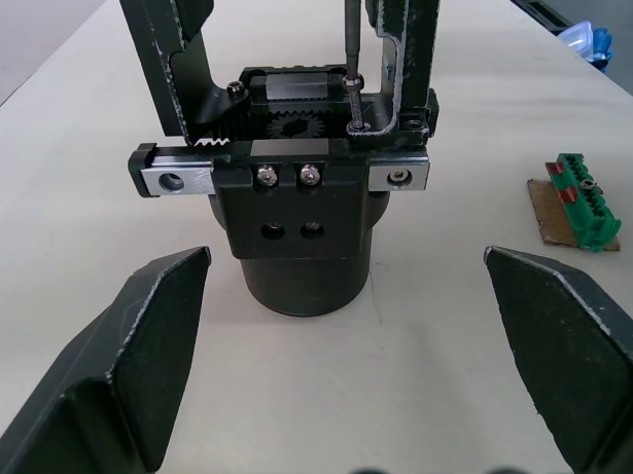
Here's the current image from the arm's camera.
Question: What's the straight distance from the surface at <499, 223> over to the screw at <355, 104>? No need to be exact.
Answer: 10 centimeters.

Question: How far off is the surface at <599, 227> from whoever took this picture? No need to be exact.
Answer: 15 centimeters.

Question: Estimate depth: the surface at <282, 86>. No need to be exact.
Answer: 12 centimeters.

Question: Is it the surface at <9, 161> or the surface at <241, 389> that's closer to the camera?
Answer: The surface at <241, 389>.

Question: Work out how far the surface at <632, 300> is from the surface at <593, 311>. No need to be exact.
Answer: 10 centimeters.

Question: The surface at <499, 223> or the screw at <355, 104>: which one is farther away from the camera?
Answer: The surface at <499, 223>.

